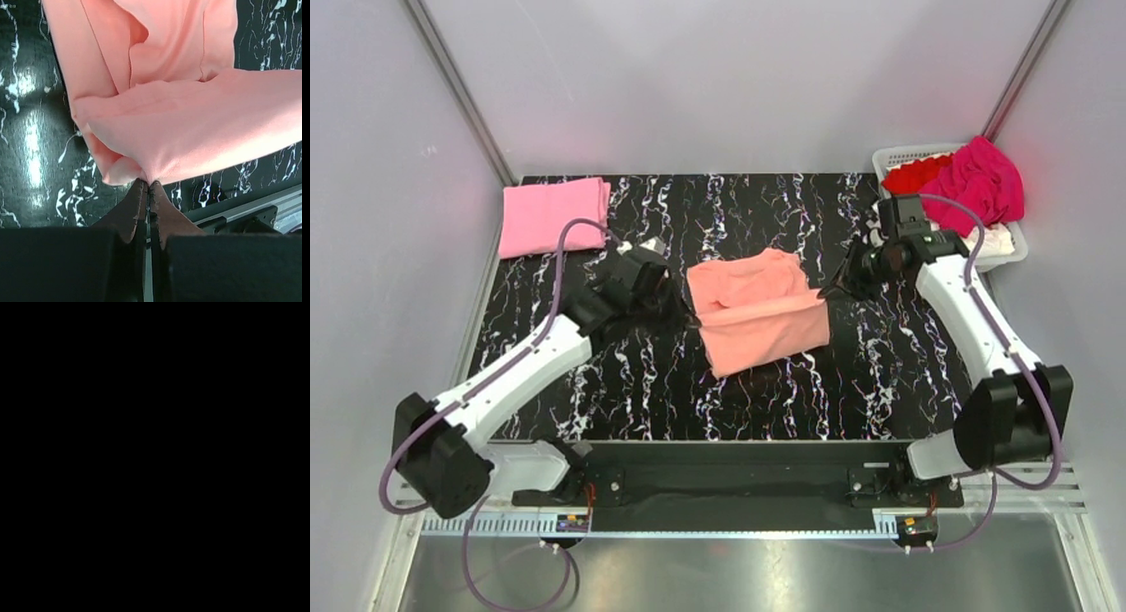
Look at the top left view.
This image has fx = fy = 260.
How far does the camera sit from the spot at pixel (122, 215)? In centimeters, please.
I'd say 9cm.
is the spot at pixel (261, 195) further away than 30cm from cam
Yes.
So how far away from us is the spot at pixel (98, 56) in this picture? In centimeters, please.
It's 27cm away.
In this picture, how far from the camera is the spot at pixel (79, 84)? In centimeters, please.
Maybe 27cm.
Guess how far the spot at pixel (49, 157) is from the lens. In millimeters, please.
About 282mm from the camera.
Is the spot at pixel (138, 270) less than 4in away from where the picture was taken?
Yes.
